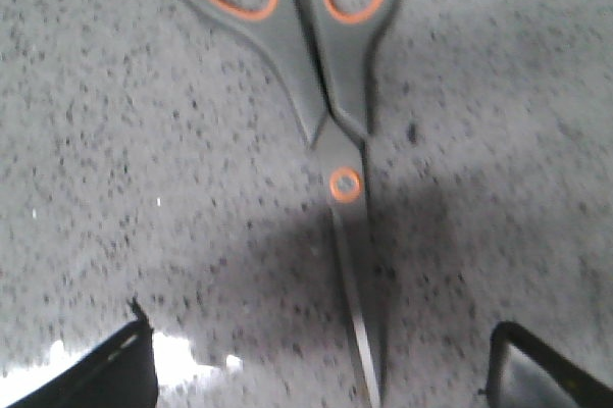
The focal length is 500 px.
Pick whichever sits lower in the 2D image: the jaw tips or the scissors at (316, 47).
The jaw tips.
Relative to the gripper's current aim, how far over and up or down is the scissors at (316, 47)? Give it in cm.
0.4 centimeters to the left, 6.6 centimeters up.
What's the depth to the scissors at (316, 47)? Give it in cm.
17.7 centimeters.
